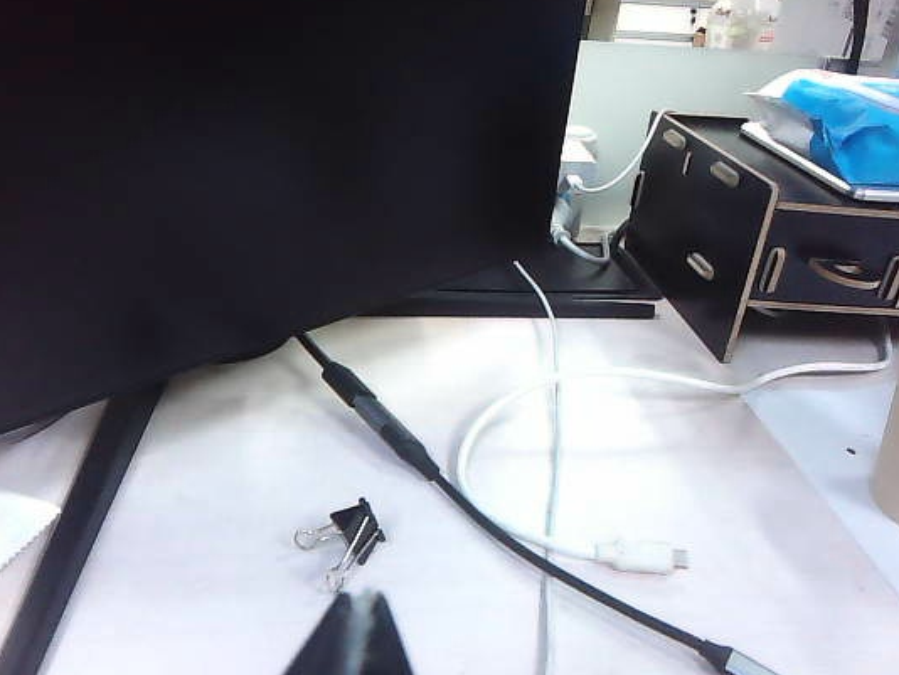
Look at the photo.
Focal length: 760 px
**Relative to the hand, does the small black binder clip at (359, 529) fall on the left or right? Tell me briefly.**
Confirmed: left.

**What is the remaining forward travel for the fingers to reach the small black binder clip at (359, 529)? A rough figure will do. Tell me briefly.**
Around 17 centimetres forward.

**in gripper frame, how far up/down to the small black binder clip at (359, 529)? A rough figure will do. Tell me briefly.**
Move the gripper 15 centimetres down.

